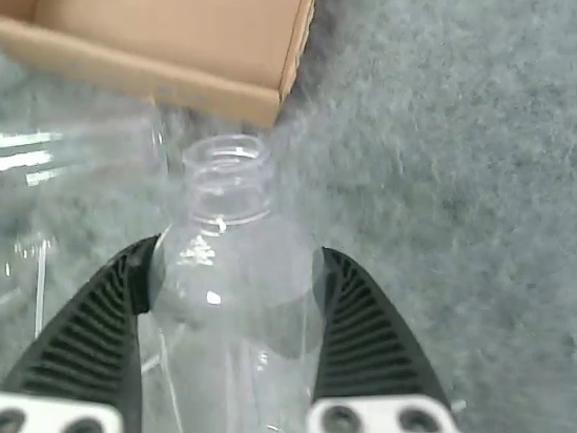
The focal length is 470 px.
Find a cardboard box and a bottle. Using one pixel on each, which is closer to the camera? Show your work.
Cardboard box: at (206, 38), depth ≈ 28.2 cm
Bottle: at (237, 270), depth ≈ 11.8 cm
Comparison: 11.8 < 28.2
Closer: bottle
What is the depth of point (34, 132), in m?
0.272
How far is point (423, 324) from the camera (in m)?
0.253
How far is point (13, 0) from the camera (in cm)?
26.7
